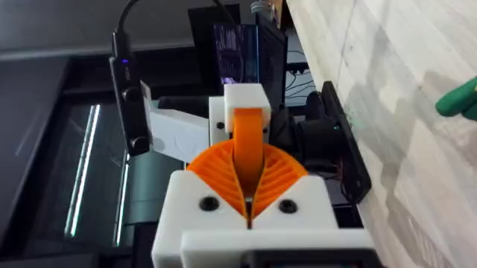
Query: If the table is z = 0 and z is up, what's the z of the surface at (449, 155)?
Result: The surface at (449, 155) is 0.000 m above the table.
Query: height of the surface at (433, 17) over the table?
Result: Relative to the table, the height of the surface at (433, 17) is 0.000 m.
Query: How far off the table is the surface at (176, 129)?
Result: The surface at (176, 129) is 0.236 m above the table.
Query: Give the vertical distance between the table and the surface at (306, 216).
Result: Relative to the table, the height of the surface at (306, 216) is 0.145 m.
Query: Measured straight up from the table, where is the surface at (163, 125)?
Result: Measured up from the table, the surface at (163, 125) is at 0.252 m.
